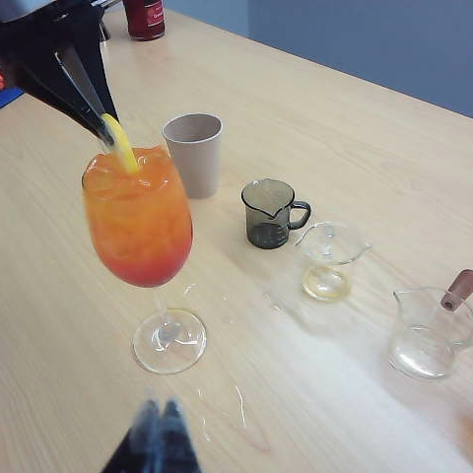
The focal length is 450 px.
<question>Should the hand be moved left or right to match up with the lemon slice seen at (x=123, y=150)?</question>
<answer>left</answer>
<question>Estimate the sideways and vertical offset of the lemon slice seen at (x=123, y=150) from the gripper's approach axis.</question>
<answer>0.051 m to the left, 0.029 m down</answer>
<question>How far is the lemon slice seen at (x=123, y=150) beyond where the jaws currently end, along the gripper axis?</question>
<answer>0.229 m</answer>
